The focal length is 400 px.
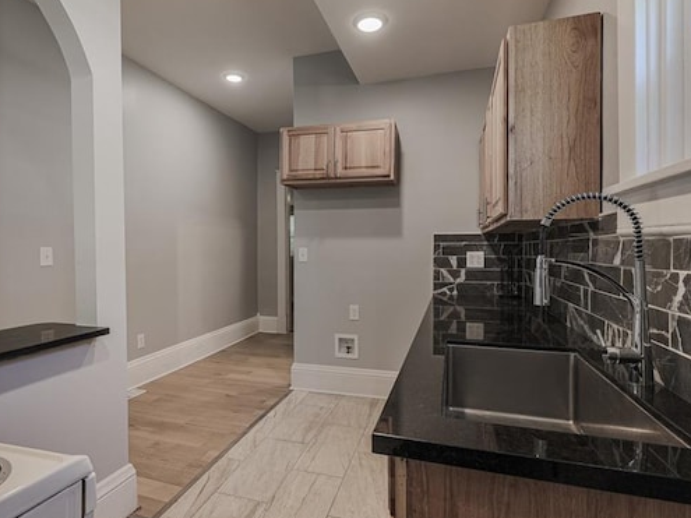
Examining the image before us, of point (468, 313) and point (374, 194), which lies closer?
point (468, 313)

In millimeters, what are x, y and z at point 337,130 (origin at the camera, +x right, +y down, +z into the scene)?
(-68, -933, 2919)

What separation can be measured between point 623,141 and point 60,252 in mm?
2954

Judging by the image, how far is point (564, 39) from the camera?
1467 mm

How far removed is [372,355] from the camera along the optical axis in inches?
127

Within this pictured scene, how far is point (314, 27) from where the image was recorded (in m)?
2.80

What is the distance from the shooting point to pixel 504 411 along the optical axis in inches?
50.9

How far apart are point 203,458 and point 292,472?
530mm

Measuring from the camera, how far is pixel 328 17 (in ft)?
7.27

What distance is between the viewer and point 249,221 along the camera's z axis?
17.3 ft

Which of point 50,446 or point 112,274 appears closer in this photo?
point 50,446

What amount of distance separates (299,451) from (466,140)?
7.90 ft

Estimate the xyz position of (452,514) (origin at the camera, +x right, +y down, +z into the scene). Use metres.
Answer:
(0.18, 0.43, 0.70)

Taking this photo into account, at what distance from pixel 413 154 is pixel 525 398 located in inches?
86.3

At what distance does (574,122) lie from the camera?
4.82 ft

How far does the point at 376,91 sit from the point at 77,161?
225 cm

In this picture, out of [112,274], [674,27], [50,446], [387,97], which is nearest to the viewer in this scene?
[674,27]

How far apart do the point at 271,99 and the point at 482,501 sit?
4.21 metres

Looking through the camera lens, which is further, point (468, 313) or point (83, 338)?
point (468, 313)

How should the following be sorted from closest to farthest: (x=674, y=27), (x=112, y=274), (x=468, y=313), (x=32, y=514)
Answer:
(x=32, y=514)
(x=674, y=27)
(x=112, y=274)
(x=468, y=313)

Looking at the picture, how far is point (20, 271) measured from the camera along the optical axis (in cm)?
228

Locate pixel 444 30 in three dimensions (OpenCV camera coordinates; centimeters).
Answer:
(58, -135, 241)

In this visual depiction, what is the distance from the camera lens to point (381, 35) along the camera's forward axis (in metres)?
2.43
